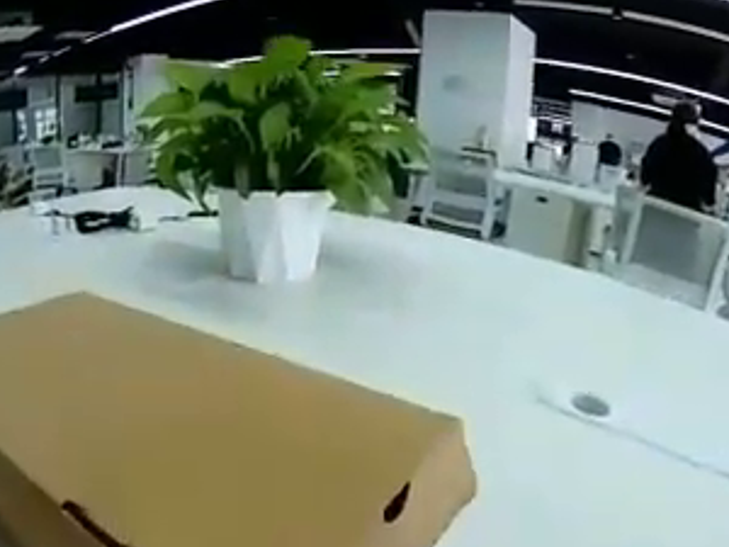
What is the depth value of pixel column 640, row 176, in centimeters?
236 centimeters
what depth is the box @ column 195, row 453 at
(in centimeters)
18 centimeters
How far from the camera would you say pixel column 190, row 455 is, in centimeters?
18 centimeters
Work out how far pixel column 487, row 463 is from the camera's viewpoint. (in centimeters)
34 centimeters
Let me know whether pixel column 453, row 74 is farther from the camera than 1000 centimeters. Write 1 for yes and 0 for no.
0
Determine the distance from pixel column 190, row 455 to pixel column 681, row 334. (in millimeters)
756 millimeters
